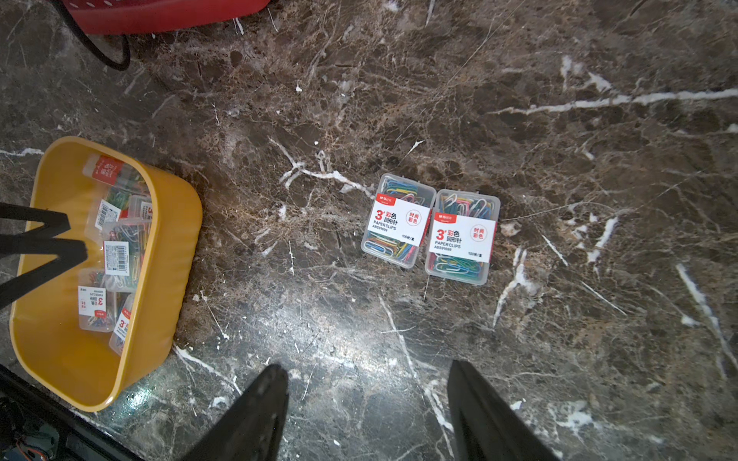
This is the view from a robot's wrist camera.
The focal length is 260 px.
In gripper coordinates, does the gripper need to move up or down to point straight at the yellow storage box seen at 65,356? Down.
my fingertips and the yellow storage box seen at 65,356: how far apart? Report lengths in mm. Approximately 406 millimeters.
